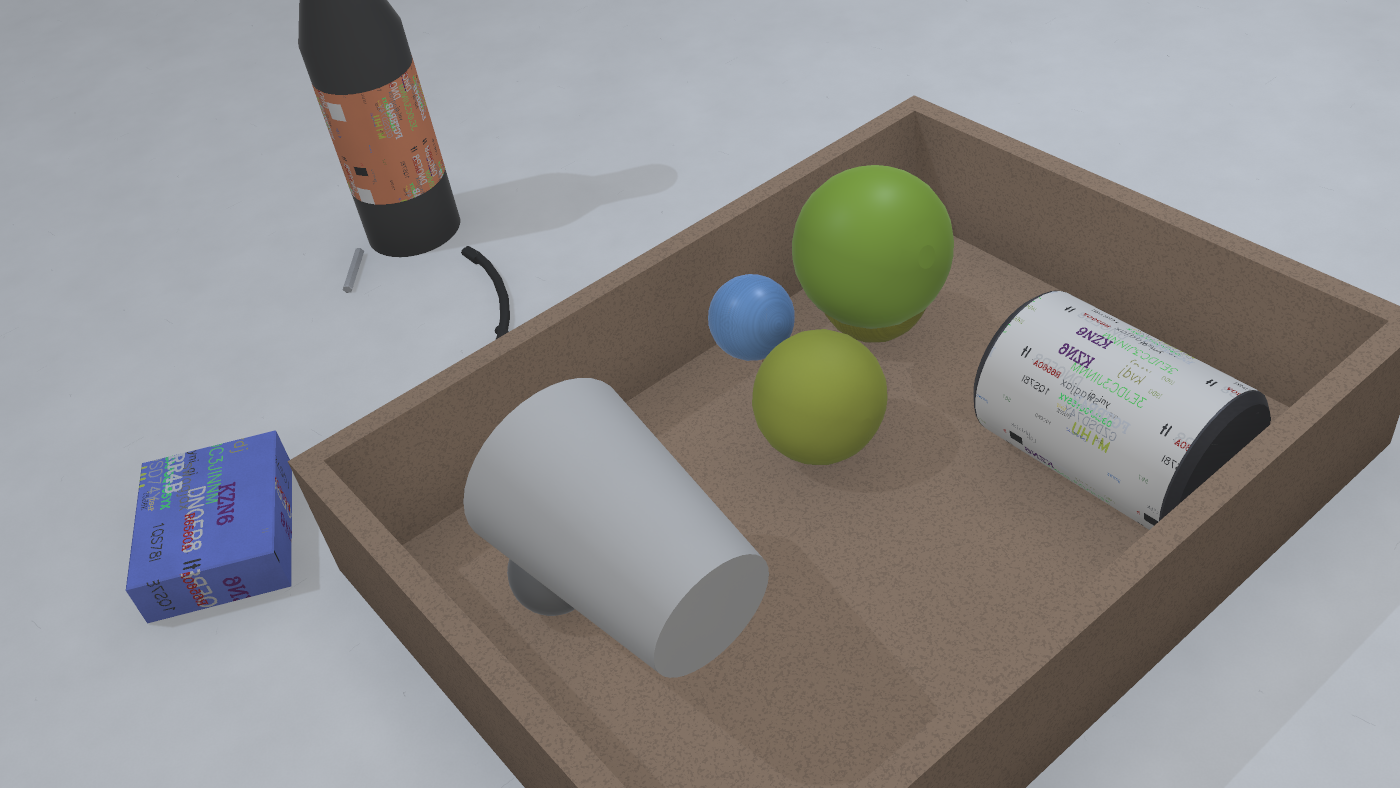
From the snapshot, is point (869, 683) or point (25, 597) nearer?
point (869, 683)

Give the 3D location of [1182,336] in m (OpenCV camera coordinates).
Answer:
(0.244, -0.029, 0.659)

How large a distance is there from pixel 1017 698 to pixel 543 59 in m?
0.686

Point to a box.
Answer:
(211,527)

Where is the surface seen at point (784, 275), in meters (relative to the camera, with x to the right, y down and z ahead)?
(0.047, -0.066, 0.725)

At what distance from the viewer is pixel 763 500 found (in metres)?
0.625

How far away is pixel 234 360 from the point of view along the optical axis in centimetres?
76.2

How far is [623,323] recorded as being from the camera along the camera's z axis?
0.660 meters

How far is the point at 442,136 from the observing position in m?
0.924

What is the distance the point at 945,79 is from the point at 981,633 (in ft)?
1.544

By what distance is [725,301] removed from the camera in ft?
2.066

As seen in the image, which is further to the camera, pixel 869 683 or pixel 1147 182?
pixel 1147 182

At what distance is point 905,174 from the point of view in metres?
0.604

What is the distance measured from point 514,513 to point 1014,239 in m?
0.352

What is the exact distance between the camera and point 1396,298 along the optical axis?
2.230 ft

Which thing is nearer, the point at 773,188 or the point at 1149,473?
the point at 1149,473

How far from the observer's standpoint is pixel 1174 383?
1.788 ft

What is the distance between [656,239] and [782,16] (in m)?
0.289
